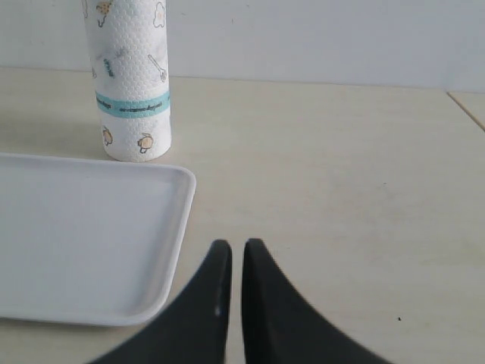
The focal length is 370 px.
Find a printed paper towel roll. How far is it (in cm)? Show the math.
Pixel: (125, 29)
Opposite edges: (95, 81), (167, 78)
Span in pixels = √((167 − 95)² + (81 − 78)²) = 72 px
Real span ≈ 7.6 cm
Depth = focal length × real span / span in pixels = 370 × 7.6 / 72 = 39.1 cm
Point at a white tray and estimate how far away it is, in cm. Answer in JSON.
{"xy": [93, 229], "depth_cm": 35.5}
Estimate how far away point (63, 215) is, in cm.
36.7
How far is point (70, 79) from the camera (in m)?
0.642
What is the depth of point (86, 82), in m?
0.633
